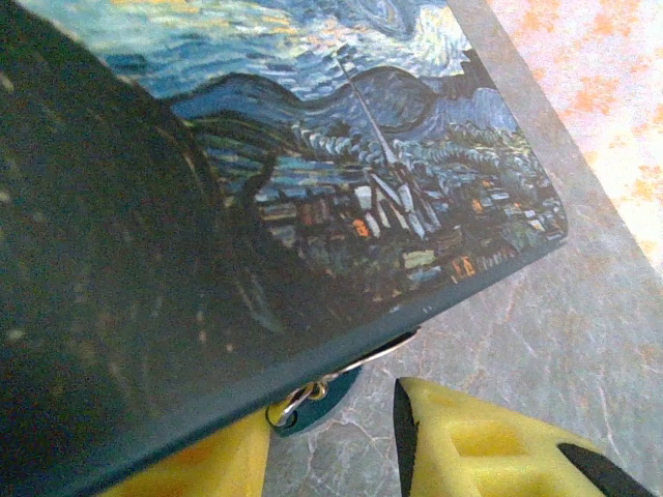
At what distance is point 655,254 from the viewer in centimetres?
54.9

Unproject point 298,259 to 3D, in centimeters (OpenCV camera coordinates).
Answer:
(-0.4, 0.1, 5.6)

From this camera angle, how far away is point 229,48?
6.2 centimetres

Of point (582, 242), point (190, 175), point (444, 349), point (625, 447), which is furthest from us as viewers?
point (582, 242)

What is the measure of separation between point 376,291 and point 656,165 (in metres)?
0.644

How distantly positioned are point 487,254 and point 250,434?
56mm

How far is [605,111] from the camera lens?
0.555 meters

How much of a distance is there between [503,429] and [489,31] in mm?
528

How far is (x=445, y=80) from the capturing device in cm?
9.7

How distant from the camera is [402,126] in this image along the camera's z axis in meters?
0.080

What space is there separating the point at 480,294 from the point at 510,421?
15.5cm

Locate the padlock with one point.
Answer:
[325, 402]

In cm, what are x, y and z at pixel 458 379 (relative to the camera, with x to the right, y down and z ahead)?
(5.7, 5.6, 17.5)

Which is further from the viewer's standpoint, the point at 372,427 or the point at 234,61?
the point at 372,427

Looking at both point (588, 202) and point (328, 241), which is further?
point (588, 202)

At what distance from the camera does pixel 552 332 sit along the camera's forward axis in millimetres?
247

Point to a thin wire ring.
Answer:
(293, 404)

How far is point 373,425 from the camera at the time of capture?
13.7cm

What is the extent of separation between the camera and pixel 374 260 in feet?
0.209
